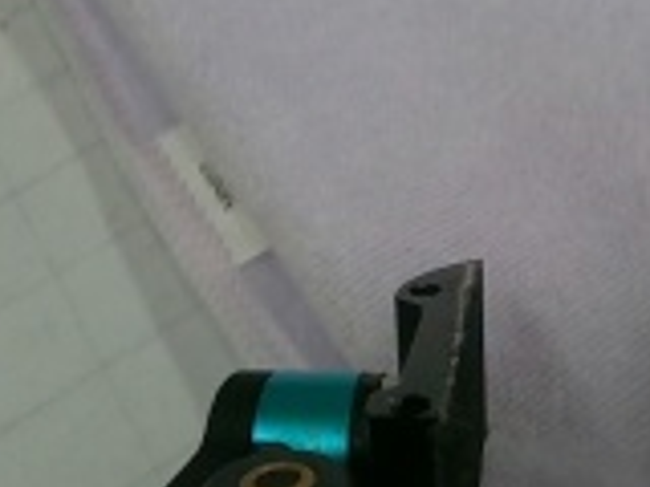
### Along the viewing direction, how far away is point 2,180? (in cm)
Approx. 16.1 centimetres

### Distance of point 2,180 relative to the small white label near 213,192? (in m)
Approx. 0.037 metres

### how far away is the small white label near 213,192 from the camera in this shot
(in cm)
Approx. 14.8 centimetres

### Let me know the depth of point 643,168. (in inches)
Approx. 5.1 inches

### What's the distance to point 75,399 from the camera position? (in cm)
Approx. 13.6 centimetres

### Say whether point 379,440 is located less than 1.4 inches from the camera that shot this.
No

